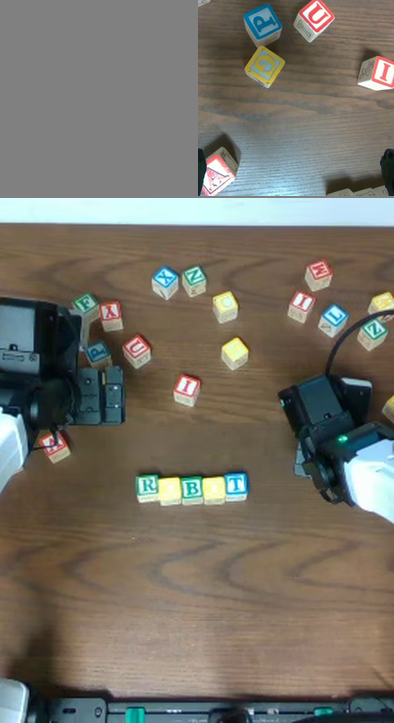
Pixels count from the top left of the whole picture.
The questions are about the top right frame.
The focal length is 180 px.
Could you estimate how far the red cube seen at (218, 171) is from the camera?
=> Estimated at 168 mm.
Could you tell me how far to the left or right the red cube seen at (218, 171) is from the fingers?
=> 68 mm left or so.
